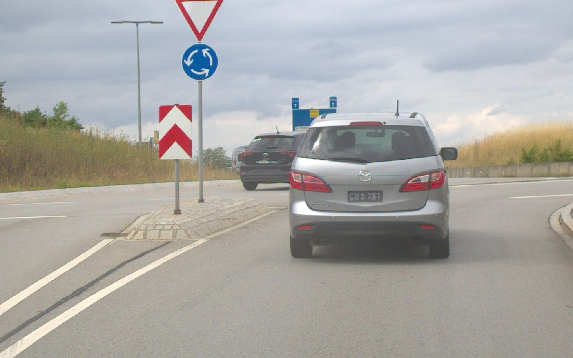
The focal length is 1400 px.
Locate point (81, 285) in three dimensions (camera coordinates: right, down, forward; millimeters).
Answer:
(-1989, 1024, 13532)

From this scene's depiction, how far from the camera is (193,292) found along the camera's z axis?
42.0 ft

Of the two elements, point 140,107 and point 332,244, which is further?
point 140,107

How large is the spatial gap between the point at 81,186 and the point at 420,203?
75.5 feet

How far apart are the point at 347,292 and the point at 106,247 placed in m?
5.51

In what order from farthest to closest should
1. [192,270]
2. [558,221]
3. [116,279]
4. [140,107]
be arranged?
[558,221]
[140,107]
[192,270]
[116,279]

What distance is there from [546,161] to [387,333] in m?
57.1

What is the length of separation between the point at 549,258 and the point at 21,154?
29.0 meters

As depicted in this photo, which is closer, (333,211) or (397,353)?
(397,353)

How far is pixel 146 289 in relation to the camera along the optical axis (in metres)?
13.2

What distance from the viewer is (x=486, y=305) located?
39.6ft

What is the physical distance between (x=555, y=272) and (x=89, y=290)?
191 inches

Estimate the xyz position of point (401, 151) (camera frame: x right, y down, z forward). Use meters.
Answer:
(1.18, -0.28, 14.33)

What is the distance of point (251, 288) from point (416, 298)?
5.48 feet

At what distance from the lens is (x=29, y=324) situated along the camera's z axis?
10751 mm

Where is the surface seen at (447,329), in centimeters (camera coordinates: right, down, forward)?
(121, 113, 1062)

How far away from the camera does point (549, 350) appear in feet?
31.6

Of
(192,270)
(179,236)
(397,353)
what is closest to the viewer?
(397,353)

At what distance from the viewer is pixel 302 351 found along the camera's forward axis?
9.65 m

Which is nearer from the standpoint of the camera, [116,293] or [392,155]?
[116,293]

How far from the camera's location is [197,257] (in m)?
16.3

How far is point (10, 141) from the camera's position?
44.3 m

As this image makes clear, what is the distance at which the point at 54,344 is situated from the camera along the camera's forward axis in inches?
386
